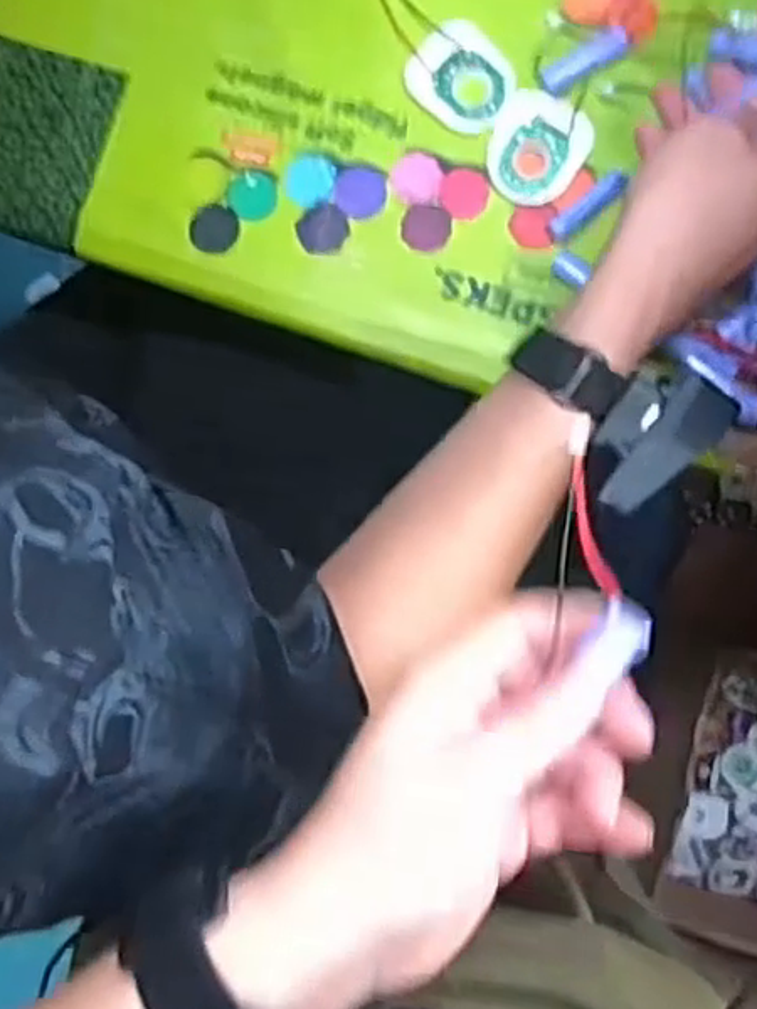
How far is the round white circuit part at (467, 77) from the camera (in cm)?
59.4
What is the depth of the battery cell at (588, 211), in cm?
58.9
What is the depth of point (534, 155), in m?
0.588
